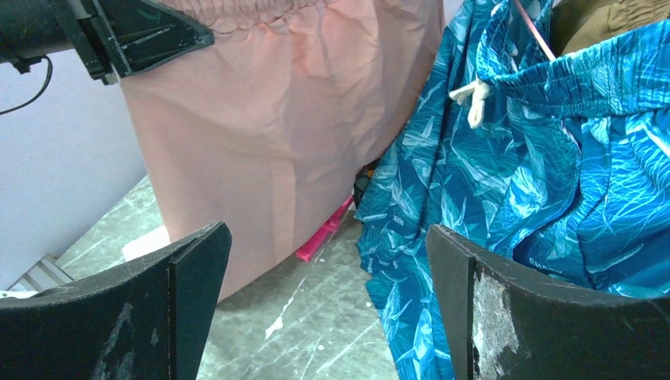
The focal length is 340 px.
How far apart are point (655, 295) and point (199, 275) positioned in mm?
211

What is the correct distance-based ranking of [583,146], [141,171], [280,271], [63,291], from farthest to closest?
[141,171] > [280,271] > [583,146] > [63,291]

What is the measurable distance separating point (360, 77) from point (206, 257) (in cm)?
33.1

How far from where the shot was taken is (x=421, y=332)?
1.573ft

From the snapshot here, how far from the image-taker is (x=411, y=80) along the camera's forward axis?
47.4 centimetres

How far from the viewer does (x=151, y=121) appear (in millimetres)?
318

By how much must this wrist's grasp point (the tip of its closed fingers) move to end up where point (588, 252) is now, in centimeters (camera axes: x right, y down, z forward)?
(15.1, 1.9, 5.0)

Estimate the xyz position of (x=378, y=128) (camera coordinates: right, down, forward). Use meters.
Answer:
(0.051, -0.083, 0.478)

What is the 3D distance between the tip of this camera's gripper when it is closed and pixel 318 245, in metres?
0.466

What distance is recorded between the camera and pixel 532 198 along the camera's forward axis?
0.311 meters

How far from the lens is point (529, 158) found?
325 mm

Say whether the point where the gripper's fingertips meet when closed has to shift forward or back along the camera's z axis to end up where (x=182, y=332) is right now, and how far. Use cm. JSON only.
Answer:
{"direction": "back", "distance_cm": 4.5}

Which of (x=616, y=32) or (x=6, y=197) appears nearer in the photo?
(x=616, y=32)

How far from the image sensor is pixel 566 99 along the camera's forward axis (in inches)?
8.24

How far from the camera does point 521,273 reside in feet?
0.284

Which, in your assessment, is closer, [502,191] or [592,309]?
[592,309]

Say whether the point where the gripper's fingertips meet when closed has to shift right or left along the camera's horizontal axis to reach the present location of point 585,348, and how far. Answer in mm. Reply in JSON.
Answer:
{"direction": "right", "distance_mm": 45}

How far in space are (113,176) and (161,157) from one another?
21.90 inches

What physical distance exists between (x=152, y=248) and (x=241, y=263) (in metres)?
0.268

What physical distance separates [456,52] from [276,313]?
18.21 inches

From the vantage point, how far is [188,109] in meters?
0.325

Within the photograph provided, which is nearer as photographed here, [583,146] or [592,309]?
[592,309]

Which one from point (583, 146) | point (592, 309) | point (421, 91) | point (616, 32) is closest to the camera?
point (592, 309)

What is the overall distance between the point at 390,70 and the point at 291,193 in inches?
8.04

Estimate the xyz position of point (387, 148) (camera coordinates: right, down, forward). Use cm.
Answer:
(7.2, -6.2, 53.1)

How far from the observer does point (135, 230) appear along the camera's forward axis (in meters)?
0.717

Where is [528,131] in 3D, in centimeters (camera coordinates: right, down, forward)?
(15.9, -4.8, 29.0)
